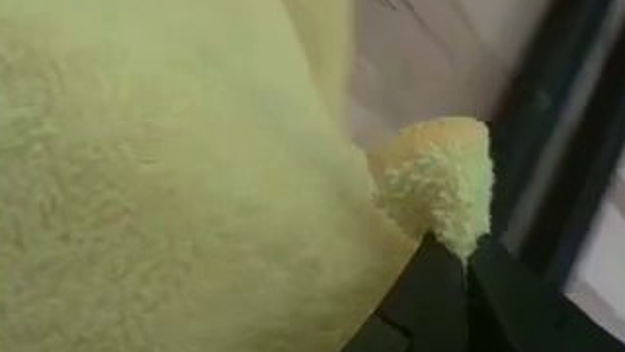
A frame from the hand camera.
In the real scene, the spot at pixel (381, 139) and the spot at pixel (436, 282) are separated by 5.8 in, point to point.
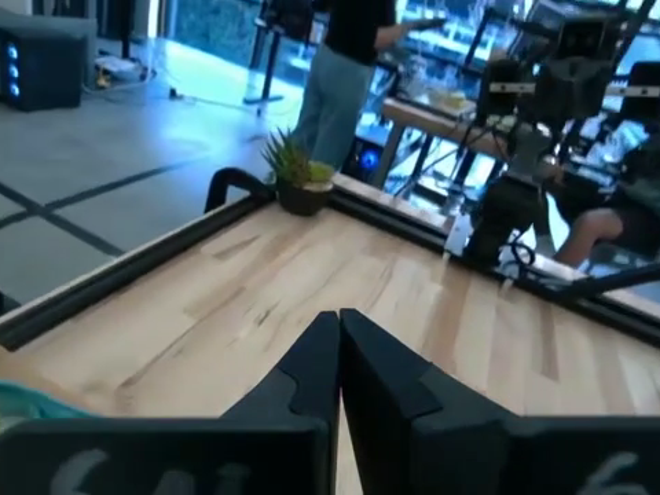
In the real scene, the spot at pixel (55, 132) and the spot at pixel (615, 356) are separated by 125.9 in, point to point.
